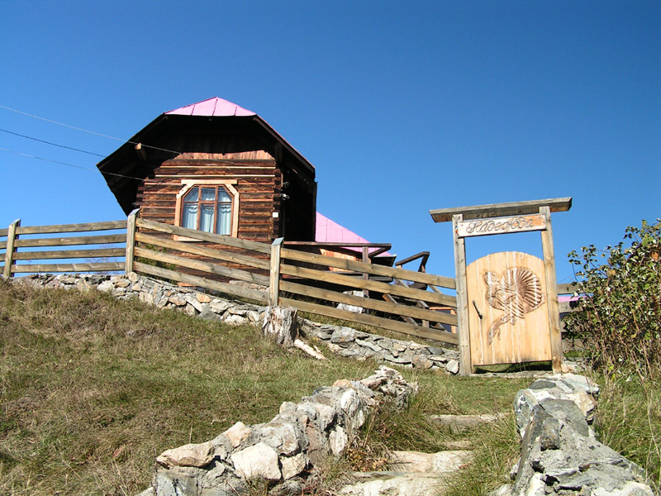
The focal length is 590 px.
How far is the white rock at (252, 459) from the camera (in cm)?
426.2
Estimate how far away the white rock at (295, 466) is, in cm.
437.1
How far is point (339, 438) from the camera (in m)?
4.89
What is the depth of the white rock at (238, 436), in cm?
443.8
